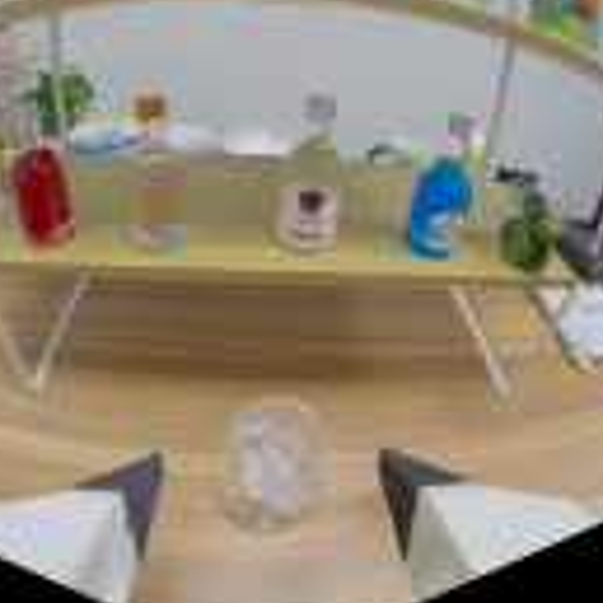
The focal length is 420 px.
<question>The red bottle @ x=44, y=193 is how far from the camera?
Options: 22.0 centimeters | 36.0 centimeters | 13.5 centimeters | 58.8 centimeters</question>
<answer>22.0 centimeters</answer>
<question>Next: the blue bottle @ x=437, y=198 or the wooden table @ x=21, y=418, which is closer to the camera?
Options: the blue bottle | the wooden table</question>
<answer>the blue bottle</answer>
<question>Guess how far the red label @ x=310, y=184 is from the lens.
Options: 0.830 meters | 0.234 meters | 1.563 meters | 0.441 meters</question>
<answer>0.234 meters</answer>
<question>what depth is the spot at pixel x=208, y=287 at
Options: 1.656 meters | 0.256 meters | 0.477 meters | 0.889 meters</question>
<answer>0.477 meters</answer>
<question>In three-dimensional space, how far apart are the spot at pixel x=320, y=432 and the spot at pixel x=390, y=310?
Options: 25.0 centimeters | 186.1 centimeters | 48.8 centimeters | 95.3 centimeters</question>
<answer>25.0 centimeters</answer>
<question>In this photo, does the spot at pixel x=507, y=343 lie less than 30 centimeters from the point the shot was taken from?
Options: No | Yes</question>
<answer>No</answer>
